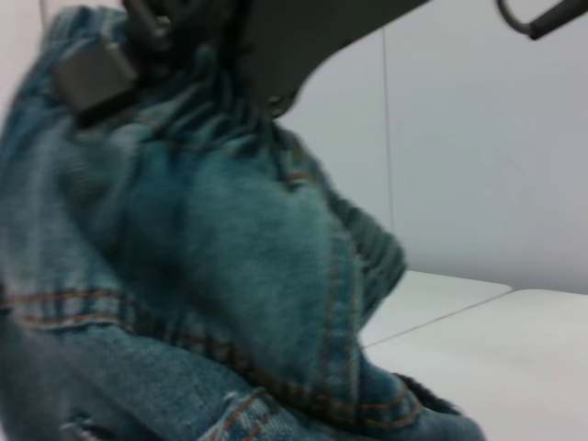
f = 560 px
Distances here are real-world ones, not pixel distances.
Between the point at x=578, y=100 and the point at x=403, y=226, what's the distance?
12.2 inches
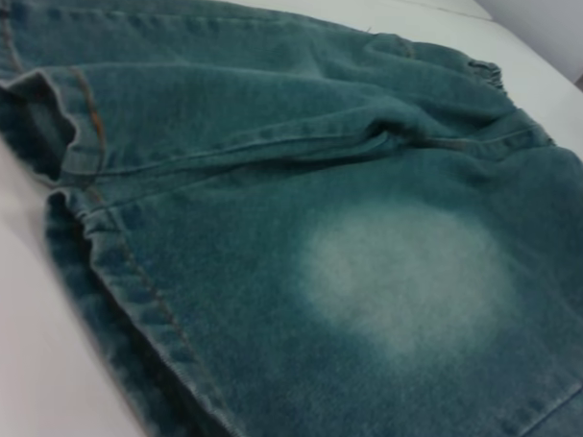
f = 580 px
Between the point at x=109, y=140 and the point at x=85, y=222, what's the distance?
1.5 inches
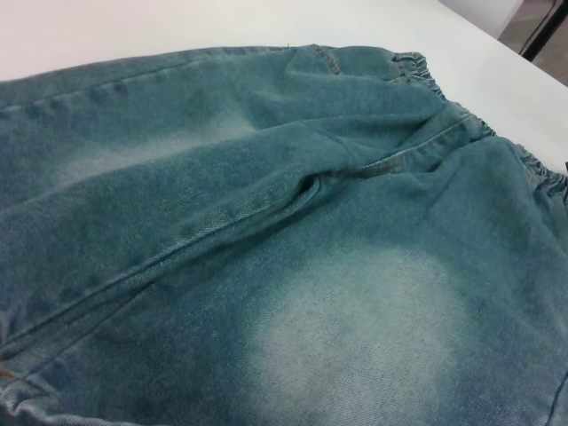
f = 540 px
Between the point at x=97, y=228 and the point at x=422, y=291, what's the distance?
7.4 inches
